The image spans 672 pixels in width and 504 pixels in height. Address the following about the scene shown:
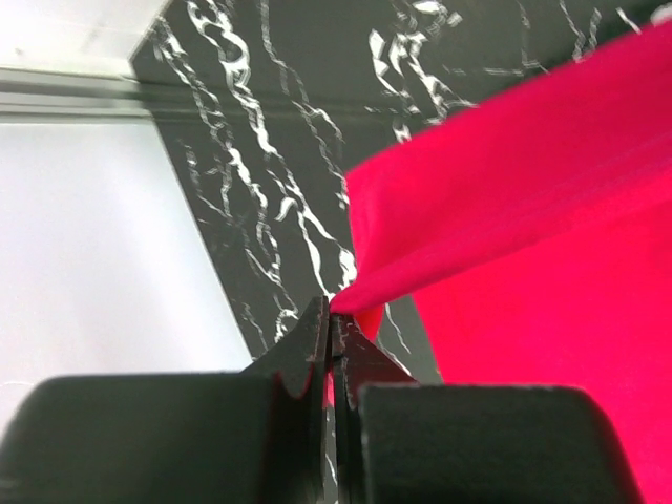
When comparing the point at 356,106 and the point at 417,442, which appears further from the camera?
the point at 356,106

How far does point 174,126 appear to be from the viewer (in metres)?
0.349

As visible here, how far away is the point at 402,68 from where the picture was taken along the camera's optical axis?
22.2 centimetres

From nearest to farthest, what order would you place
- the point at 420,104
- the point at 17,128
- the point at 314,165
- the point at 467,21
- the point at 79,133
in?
the point at 467,21 < the point at 420,104 < the point at 314,165 < the point at 17,128 < the point at 79,133

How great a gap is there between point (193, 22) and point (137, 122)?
0.130 metres

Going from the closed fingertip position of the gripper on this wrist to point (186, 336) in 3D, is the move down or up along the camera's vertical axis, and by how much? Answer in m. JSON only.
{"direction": "down", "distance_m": 0.056}

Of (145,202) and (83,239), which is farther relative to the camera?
(145,202)

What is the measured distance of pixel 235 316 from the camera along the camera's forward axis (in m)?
0.362

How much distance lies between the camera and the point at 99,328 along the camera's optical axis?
32.6 centimetres

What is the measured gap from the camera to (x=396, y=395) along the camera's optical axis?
1.31 inches

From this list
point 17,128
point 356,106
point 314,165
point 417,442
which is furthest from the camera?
point 17,128

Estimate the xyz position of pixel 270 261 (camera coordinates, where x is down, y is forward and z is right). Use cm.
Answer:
(0.5, 32.0, -5.2)

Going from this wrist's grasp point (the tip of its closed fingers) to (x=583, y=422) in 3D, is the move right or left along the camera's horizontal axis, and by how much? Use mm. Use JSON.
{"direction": "right", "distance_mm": 21}

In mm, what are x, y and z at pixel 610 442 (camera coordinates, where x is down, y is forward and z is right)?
(14, 31, 21)

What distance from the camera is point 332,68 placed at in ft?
0.811

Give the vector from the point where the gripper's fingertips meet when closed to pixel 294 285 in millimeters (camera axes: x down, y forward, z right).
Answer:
(3, 162, -31)

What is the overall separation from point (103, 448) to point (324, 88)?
25.3 cm

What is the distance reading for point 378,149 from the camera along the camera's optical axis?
0.795 feet

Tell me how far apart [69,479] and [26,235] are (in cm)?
35.3

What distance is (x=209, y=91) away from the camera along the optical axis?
1.028 feet

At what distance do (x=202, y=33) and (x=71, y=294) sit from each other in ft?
0.737

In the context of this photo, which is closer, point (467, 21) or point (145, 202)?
point (467, 21)

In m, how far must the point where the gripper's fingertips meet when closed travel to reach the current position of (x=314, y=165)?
0.147

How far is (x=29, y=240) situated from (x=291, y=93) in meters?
0.228

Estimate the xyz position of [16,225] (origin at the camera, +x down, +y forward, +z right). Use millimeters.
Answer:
(-23, 304, -241)

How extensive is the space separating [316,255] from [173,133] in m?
0.176

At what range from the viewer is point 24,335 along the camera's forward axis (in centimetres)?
28.9
